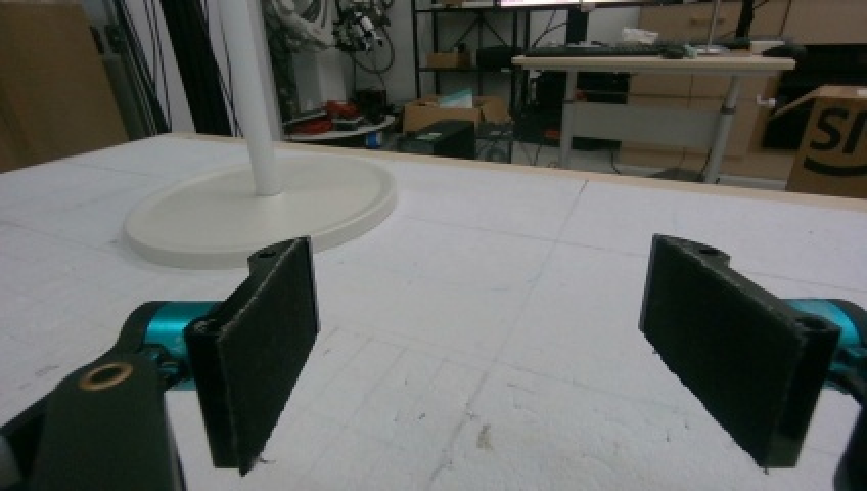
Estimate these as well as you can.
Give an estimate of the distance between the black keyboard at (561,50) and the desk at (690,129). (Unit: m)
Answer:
0.583 m
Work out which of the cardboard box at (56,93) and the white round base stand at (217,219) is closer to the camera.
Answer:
the white round base stand
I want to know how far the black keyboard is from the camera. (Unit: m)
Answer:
1.559 m
